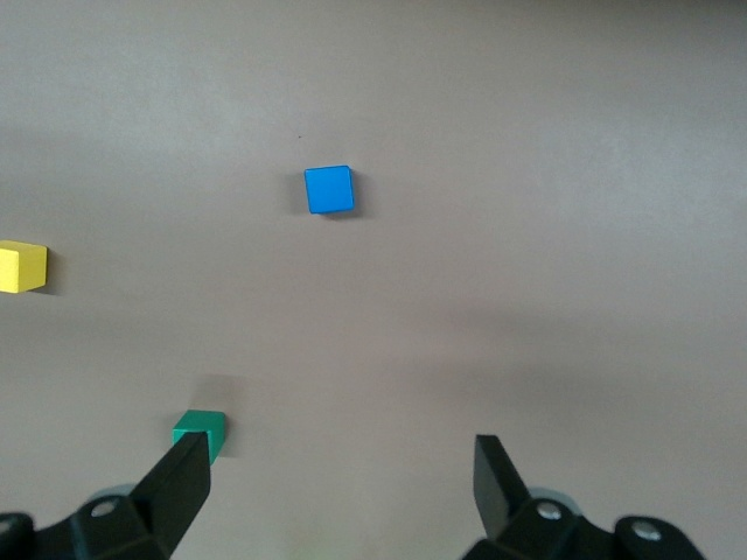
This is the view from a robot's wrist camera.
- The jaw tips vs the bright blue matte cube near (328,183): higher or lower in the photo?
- In the photo, the jaw tips appear lower than the bright blue matte cube near (328,183).
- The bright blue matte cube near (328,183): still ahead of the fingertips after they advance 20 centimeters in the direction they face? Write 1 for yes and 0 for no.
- 1
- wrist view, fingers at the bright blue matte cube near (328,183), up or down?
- From the wrist cam's viewpoint, getting the tool on the bright blue matte cube near (328,183) means going up.
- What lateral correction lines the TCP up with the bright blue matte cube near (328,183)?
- Measured sideways from the fingers, the position of the bright blue matte cube near (328,183) is 3.9 centimeters left.
